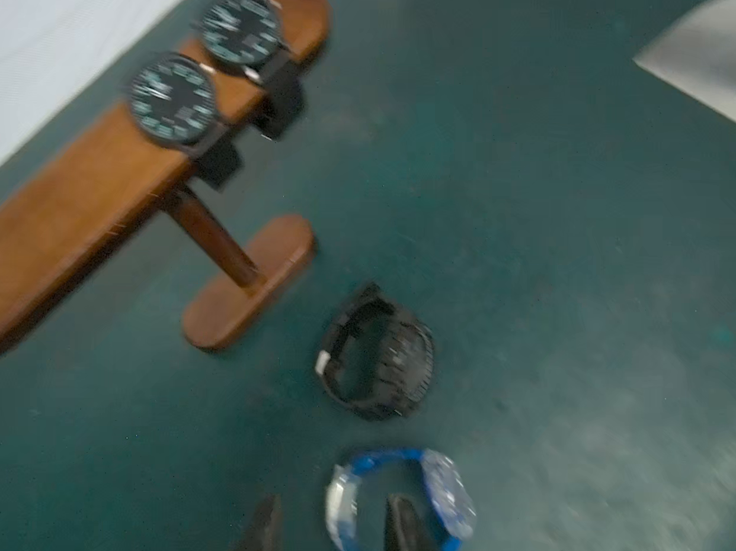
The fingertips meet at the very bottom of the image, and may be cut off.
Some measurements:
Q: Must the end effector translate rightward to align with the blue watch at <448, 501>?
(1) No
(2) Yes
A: 2
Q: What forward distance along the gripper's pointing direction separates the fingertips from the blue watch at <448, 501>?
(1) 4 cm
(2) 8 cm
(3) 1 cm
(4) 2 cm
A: 2
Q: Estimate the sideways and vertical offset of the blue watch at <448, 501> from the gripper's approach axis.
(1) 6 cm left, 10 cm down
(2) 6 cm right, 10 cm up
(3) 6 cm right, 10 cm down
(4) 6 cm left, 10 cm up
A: 3
